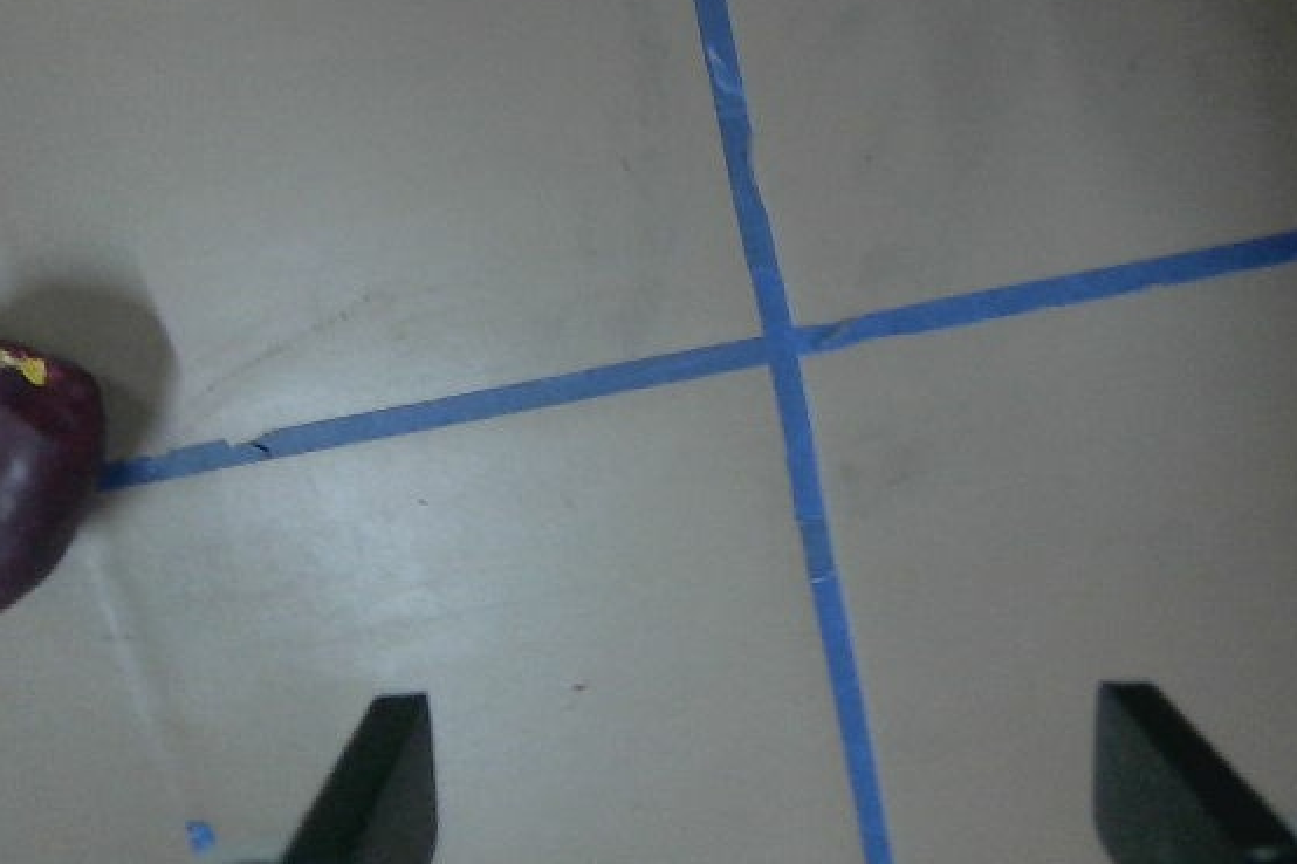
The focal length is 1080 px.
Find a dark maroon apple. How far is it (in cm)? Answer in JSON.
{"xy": [12, 415], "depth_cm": 32.0}
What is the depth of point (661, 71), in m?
0.337
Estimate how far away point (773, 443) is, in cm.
36.4
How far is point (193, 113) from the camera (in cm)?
34.2
